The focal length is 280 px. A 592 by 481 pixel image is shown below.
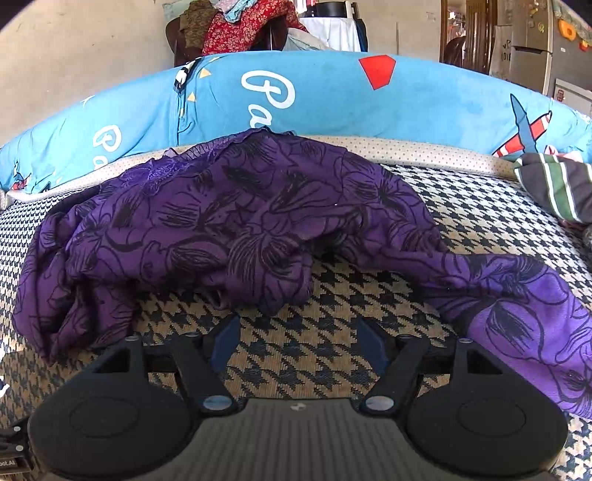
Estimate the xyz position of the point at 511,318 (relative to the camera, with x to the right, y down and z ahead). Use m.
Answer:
(0.153, 0.044, 0.149)

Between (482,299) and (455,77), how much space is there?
38.8 cm

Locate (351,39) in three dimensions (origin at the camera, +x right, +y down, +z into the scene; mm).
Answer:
(318, -1276, 1221)

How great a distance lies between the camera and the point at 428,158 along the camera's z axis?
1.218 feet

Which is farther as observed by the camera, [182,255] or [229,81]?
[229,81]

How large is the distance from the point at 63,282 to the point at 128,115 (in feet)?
1.163

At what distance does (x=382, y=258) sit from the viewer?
0.208m

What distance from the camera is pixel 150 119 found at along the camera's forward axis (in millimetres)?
388

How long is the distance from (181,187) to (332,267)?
6.01 inches

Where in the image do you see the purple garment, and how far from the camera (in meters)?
(229, 222), 0.208 meters

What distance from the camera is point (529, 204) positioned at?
299 mm

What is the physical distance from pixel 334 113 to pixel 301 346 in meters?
0.342

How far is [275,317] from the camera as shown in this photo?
0.216m

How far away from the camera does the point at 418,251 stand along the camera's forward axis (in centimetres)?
20.0

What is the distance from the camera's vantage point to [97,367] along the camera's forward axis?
61mm

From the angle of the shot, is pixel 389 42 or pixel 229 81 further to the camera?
pixel 389 42

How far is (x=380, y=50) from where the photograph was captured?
2.872 metres
